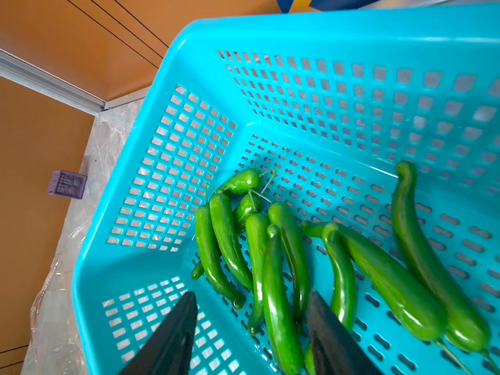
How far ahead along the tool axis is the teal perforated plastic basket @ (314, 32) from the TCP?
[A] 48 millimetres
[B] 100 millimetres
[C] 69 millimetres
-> C
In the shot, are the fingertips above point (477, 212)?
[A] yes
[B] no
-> B
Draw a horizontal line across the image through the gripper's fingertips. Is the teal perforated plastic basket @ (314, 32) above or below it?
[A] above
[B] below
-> A
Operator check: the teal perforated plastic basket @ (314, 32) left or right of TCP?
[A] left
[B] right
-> B
